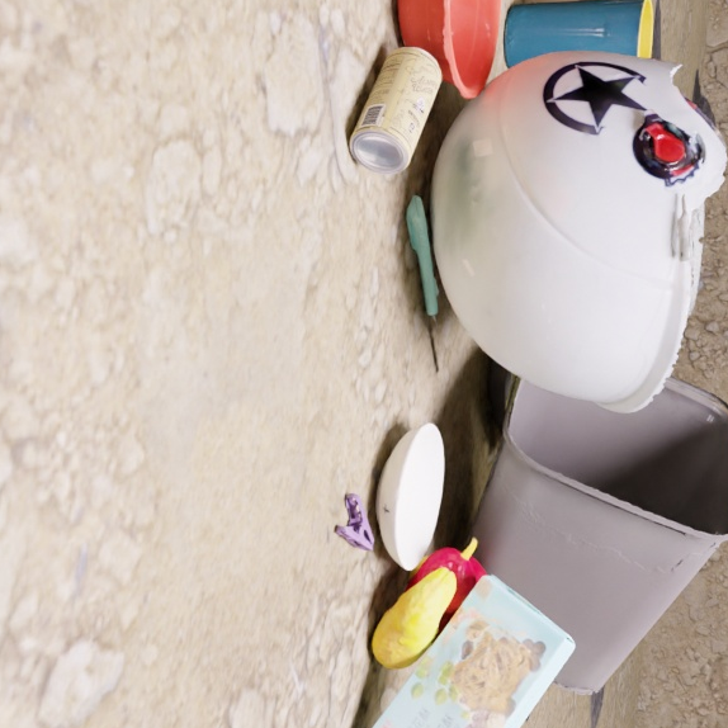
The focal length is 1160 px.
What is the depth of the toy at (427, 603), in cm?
86.3
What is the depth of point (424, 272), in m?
0.860
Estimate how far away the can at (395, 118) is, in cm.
72.0
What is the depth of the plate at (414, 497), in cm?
83.4
